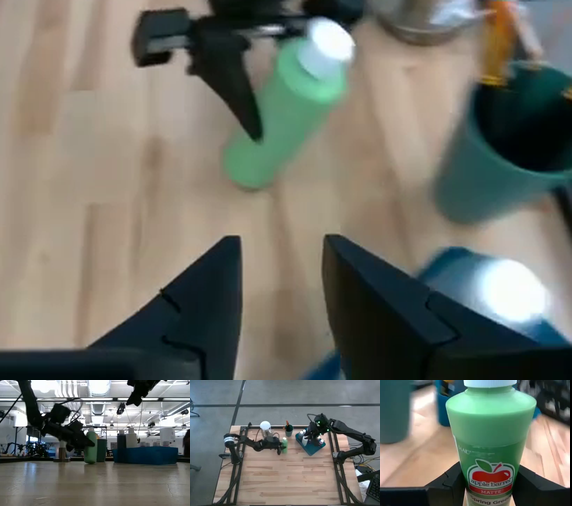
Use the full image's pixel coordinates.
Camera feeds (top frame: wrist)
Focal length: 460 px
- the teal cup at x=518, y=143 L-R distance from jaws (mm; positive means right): +184
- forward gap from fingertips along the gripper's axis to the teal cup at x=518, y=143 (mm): 221
